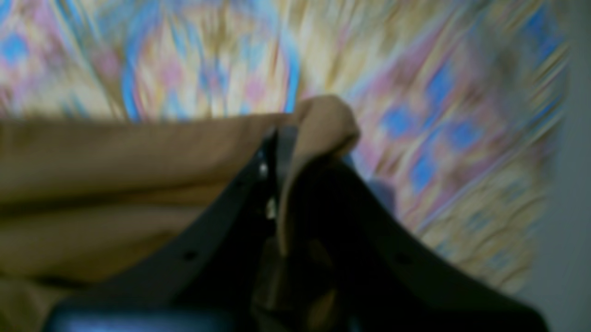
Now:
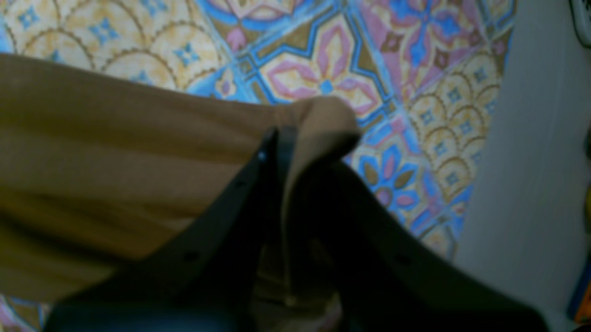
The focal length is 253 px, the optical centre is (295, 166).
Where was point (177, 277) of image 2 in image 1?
on the gripper
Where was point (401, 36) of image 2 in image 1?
[401, 154]
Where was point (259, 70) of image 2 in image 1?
hidden
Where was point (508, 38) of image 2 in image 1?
[555, 136]
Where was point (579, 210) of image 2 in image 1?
out of view
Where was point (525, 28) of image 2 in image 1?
[580, 120]
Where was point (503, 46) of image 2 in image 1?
[550, 147]
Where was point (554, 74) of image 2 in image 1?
out of view
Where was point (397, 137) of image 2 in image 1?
hidden
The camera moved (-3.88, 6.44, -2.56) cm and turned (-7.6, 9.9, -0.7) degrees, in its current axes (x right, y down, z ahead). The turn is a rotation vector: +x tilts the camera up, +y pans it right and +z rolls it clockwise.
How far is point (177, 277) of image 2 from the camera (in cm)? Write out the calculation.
Same point in image 1: it moves with the camera, so can't triangulate
Depth ≈ 5.0 cm
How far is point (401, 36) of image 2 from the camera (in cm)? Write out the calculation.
Same point in image 1: (401, 154)
Lens distortion: small
With the camera's turn undone = (401, 154) rotated by (7.6, -9.9, 0.7) degrees = (354, 122)
Parallax in y = 122 - 36 = 86 px
Pixels from centre = 122 - 166 = -44 px
Depth = (focal length * move down - pixels from centre * move ahead) / parallax = (253 * 6.44 - (-44) * (-2.56)) / 86 = (1629.32 - 112.64) / 86 = 1516.68 / 86 = 17.6 cm
